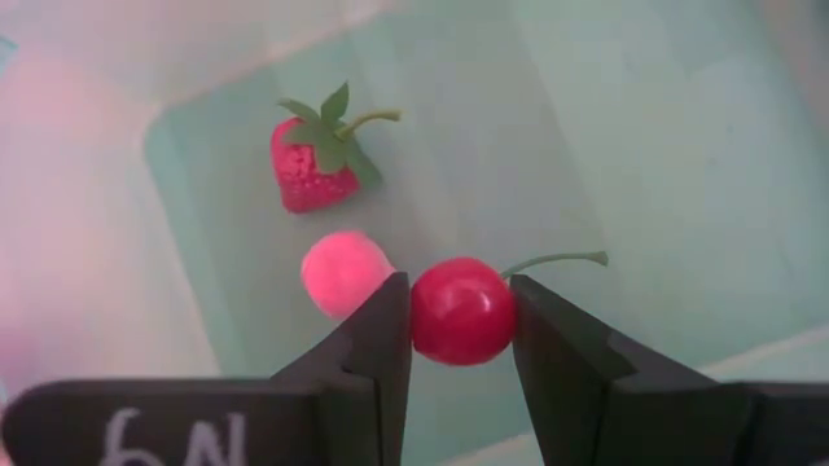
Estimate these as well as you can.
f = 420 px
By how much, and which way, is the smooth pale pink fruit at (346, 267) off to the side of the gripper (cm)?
left: 3.2
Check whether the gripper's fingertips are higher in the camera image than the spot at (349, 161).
no
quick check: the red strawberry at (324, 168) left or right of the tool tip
left
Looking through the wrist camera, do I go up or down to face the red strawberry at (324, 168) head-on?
up
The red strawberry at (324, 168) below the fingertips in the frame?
no
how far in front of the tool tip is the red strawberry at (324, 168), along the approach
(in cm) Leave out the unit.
3.7
